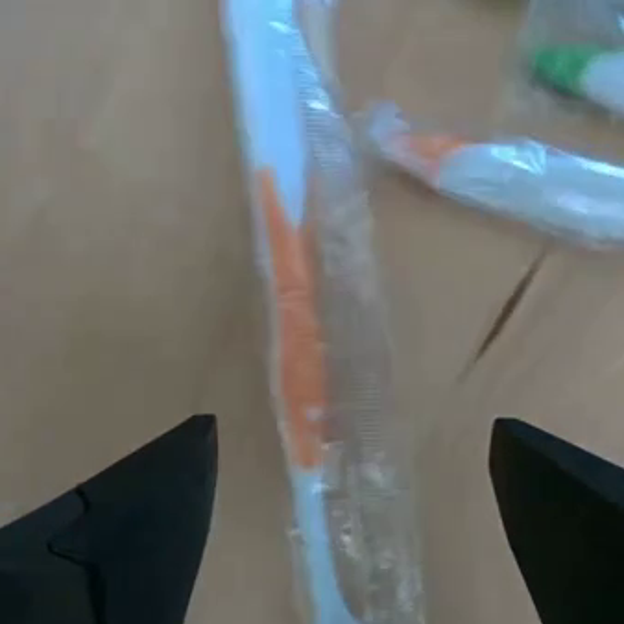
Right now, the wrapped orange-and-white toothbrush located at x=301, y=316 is 3.0 cm from the gripper tips.
